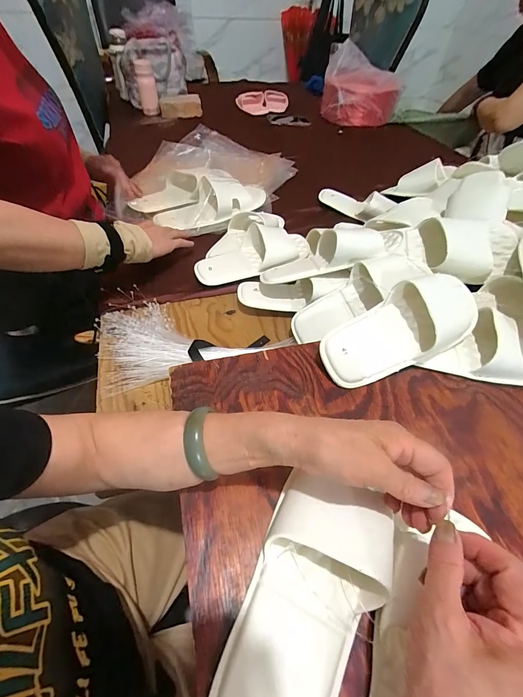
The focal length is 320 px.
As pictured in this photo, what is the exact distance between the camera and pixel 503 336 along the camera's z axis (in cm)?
40.2

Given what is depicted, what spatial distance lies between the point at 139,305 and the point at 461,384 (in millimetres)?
495

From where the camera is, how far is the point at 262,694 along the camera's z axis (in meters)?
0.210

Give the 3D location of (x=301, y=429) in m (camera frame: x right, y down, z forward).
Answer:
(0.031, 0.063, 0.244)

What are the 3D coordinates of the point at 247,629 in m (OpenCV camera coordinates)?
(-0.010, 0.209, 0.234)

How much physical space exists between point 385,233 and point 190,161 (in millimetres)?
631

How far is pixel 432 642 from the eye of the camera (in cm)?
17.3

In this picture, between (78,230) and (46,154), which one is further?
(46,154)

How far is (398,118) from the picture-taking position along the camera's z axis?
1348mm

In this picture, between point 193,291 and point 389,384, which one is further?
point 193,291

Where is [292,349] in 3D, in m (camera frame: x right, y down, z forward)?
(0.043, 0.001, 0.433)

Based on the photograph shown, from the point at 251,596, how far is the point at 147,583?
0.234 m

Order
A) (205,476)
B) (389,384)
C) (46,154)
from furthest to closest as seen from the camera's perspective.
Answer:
(46,154)
(389,384)
(205,476)

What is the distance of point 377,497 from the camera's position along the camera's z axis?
27.7 cm

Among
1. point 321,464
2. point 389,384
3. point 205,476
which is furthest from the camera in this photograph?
point 389,384

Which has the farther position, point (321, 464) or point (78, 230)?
point (78, 230)

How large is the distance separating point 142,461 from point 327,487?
0.556 ft

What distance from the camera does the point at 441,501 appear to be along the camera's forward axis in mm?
227

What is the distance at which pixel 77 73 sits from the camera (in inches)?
51.53

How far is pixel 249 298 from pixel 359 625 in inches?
17.17

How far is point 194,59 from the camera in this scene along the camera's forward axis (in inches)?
67.05

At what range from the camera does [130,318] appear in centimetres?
50.8

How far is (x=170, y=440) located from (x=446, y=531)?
0.220m
